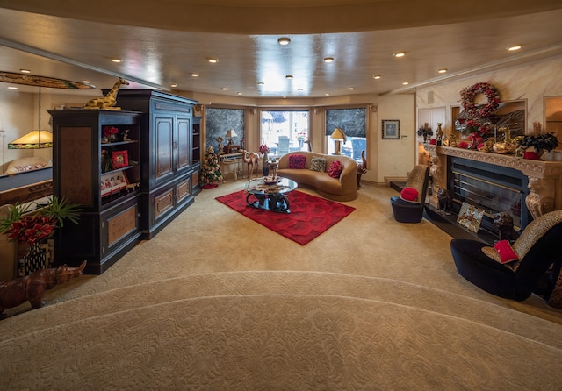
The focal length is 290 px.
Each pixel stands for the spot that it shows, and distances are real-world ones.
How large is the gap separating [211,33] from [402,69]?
327 centimetres

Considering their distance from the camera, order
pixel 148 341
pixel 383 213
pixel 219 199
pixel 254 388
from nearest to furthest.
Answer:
1. pixel 254 388
2. pixel 148 341
3. pixel 383 213
4. pixel 219 199

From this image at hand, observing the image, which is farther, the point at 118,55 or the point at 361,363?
the point at 118,55

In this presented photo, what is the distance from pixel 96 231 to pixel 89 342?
1.79m

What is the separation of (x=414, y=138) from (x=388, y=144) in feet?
2.21

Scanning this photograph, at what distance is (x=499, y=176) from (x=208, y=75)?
5069mm

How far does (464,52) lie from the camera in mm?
3662

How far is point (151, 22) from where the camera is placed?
2.84 metres

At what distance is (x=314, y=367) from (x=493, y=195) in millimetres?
4298

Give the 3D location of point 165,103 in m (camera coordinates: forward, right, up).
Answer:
(4.83, -1.91, 1.53)

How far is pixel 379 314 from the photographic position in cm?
215

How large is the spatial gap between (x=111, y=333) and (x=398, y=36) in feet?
12.1

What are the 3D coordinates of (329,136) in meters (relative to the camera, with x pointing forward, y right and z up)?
(9.48, 1.58, 1.92)

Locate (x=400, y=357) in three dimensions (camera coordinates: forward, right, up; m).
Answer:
(1.71, 0.70, -0.95)

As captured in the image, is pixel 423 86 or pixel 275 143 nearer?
pixel 423 86

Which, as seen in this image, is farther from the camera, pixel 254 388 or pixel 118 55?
pixel 118 55

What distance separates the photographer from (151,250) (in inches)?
156

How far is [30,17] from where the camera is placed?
259cm

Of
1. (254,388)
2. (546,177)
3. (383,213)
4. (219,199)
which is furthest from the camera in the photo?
(219,199)

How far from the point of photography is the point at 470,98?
190 inches

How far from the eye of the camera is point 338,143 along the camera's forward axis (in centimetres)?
869

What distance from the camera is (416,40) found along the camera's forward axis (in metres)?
3.24

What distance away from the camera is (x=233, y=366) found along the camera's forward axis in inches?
64.3
